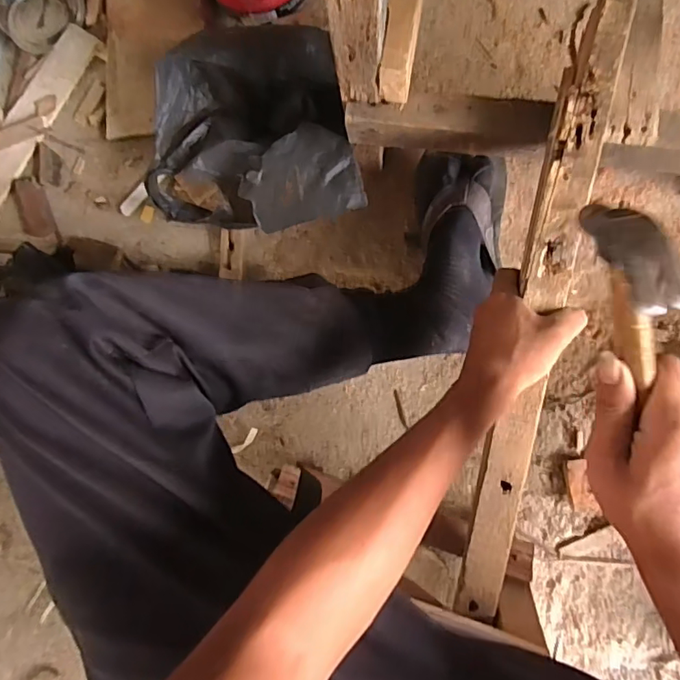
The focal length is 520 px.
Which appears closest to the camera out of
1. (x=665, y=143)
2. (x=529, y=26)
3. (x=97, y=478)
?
(x=97, y=478)

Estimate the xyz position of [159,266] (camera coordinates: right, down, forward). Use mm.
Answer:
(-255, -109, 727)

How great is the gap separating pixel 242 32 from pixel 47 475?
19.29 inches

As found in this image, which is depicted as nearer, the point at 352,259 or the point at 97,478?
the point at 97,478

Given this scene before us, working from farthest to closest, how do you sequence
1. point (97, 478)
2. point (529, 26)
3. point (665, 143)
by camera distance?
point (529, 26)
point (665, 143)
point (97, 478)

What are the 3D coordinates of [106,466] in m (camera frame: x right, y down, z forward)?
(-0.168, 0.088, 0.388)

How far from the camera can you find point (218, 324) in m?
0.47

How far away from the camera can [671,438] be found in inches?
11.73

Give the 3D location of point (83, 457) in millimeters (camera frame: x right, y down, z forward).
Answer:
(-185, 81, 389)

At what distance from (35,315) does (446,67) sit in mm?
580

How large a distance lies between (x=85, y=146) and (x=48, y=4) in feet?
0.62

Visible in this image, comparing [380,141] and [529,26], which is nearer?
[380,141]

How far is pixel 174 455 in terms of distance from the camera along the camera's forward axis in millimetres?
415

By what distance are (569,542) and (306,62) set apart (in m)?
0.68

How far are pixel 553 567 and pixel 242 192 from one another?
60.5 centimetres

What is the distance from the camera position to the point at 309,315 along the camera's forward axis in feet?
1.64

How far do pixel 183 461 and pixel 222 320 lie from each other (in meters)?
0.12

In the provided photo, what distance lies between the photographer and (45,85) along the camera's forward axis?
71.0cm

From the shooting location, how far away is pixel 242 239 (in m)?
0.67

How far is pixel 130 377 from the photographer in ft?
1.33

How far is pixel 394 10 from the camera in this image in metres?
0.42

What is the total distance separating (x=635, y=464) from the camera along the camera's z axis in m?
0.31
